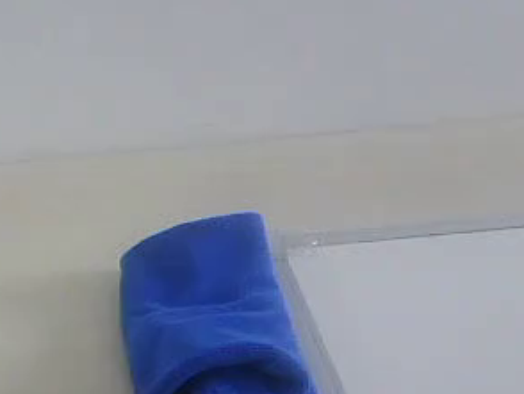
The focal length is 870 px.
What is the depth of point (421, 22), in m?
0.645
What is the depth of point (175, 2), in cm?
62.6
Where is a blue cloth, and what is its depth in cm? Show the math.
Pixel: (218, 368)
Edges: (127, 346), (289, 321)
Apparent size = √((289 - 127)² + (346 - 321)²) = 164 px
Real size ≈ 8.1 cm
Distance from the camera = focal length · real size / apparent size = 870 · 8.1 / 164 = 43.0 cm
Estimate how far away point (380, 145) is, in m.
0.675
